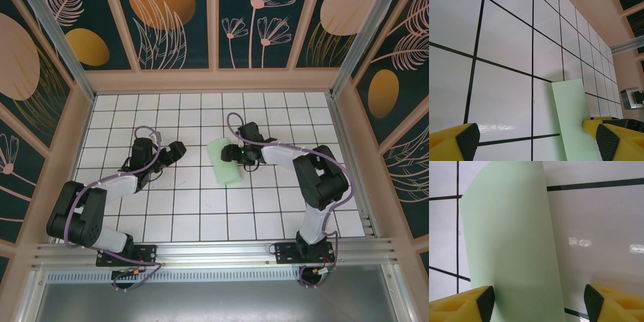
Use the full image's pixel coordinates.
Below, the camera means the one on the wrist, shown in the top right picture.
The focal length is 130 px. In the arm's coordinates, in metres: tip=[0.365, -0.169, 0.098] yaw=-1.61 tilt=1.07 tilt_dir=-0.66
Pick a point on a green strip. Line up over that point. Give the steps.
Green strip: at (573, 114)
Where the gripper would land: (480, 128)
Offset right in the image ≈ 0.158 m
Offset up in the image ≈ 0.025 m
Image right, in the arm's axes = (cos(yaw), sin(yaw)) = (cos(-1.61), sin(-1.61)) = (-0.039, -0.999)
Image up, in the arm's axes = (-sin(yaw), cos(yaw)) = (0.999, -0.039)
Move = offset right * image right + offset up * image up = 0.158 * (-0.039, -0.999) + 0.025 * (0.999, -0.039) = (0.019, -0.159) m
Target = tip + move = (0.365, -0.169) + (0.019, -0.159) = (0.384, -0.328) m
Distance to move = sqrt(0.019^2 + (-0.159)^2) = 0.160 m
Already lined up (within 0.02 m)? 0.160 >= 0.02, so no
